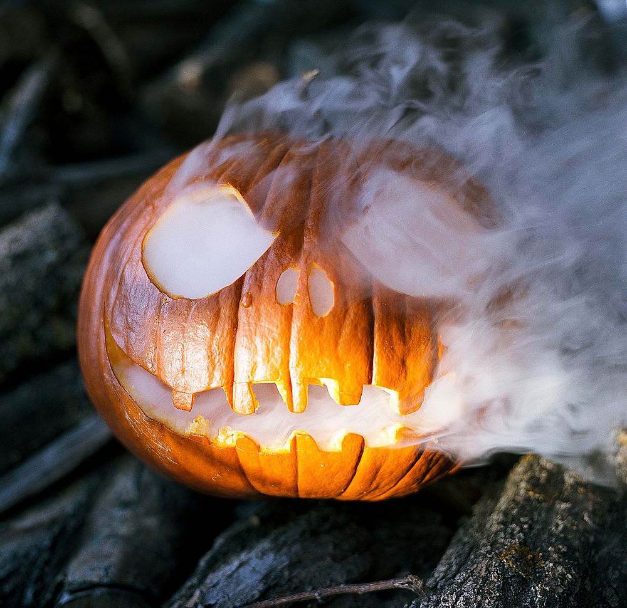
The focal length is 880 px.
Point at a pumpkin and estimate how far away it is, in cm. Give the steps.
Pixel: (266, 324)
Opposite edges: (209, 142), (322, 496)
Span in the image = √((322 − 209)² + (496 − 142)²) = 372 px
Real span ≈ 24.0 cm
Distance = focal length × real span ÷ span in the image = 880 × 24.0 ÷ 372 = 56.8 cm
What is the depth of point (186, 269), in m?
0.57
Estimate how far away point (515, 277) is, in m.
0.59
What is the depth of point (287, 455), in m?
0.56
